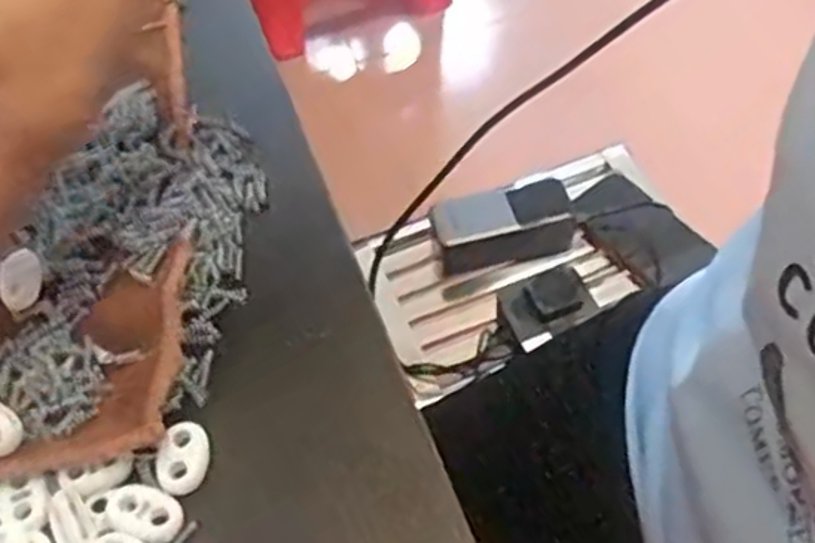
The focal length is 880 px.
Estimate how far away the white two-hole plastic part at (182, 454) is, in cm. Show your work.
Endpoints: (182, 421), (182, 496)
True span ≈ 2.3 cm
Apparent span = 496 - 421 = 75 px
Depth = focal length * true span / apparent span = 880 * 2.3 / 75 = 27.0 cm
